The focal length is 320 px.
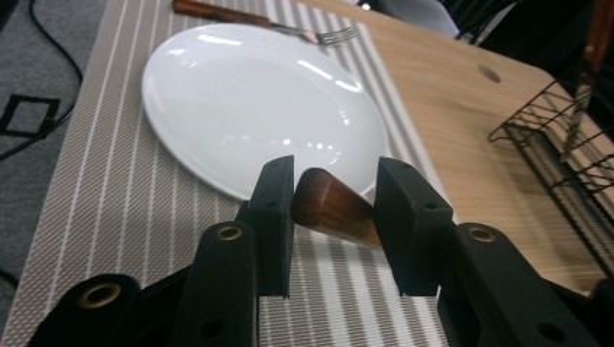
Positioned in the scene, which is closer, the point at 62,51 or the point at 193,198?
the point at 193,198

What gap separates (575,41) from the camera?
132.4 centimetres

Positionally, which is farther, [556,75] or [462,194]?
[556,75]

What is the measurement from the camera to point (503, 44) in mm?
1406

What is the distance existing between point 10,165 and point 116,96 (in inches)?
30.00

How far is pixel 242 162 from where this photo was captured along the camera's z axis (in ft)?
0.743

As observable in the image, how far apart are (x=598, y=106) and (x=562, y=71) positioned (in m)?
0.254

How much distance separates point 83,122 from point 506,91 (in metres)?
0.578

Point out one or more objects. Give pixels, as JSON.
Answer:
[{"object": "table knife", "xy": [333, 207]}]

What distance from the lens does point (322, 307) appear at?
0.626ft

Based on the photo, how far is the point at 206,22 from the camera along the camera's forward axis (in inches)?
12.26

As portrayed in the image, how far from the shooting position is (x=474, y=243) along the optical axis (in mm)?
66

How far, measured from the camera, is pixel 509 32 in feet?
4.503

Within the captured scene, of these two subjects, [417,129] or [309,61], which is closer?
[309,61]

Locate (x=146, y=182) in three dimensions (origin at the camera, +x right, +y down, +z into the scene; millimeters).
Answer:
(-99, 6, 194)

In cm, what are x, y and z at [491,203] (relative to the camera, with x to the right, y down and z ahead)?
(19.0, 3.0, 32.2)

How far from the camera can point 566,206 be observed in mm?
365

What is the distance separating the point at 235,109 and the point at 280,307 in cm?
15.4
